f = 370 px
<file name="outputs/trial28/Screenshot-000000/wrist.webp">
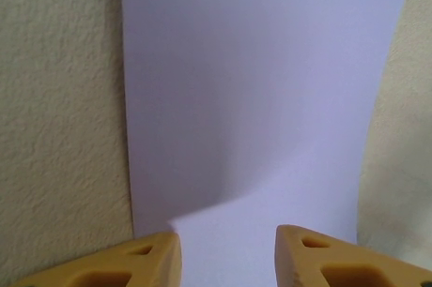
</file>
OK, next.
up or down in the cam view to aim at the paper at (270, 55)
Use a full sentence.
In the wrist camera frame, the gripper points at the paper at (270, 55) by going up.
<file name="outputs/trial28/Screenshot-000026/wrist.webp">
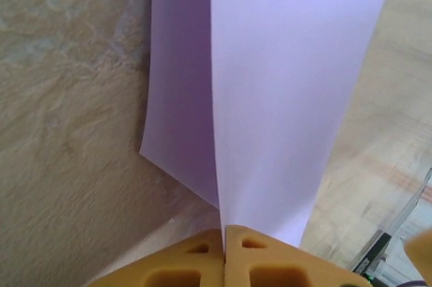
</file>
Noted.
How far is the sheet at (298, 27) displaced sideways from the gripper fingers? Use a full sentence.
The side offset from the fingertips to the sheet at (298, 27) works out to 2.1 centimetres to the right.
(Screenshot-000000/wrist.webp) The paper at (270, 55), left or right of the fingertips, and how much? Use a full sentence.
The off-center distance of the paper at (270, 55) from the gripper centerline is 1.2 centimetres to the right.
